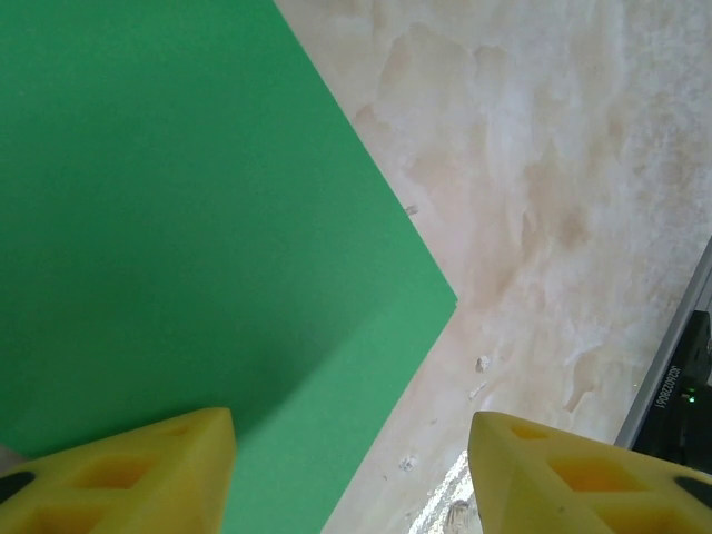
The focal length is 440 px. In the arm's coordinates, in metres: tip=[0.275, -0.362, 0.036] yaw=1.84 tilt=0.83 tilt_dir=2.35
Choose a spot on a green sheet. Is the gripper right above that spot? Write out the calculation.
Green sheet: at (211, 249)
Going straight down, the gripper lands at: (296, 403)
Error right in the image: about -0.021 m
Error up in the image: about 0.039 m
Image right, in the arm's axes = (cos(yaw), sin(yaw)) = (cos(1.84), sin(1.84)) = (-0.266, 0.964)
Image up, in the arm's axes = (-sin(yaw), cos(yaw)) = (-0.964, -0.266)
Move = error right * image right + error up * image up = -0.021 * (-0.266, 0.964) + 0.039 * (-0.964, -0.266) = (-0.032, -0.031) m
Goal = tip + move = (0.275, -0.362) + (-0.032, -0.031) = (0.243, -0.393) m
Length of the move = sqrt((-0.032)^2 + (-0.031)^2) = 0.045 m
Lined up (within 0.02 m)? 0.045 >= 0.02, so no
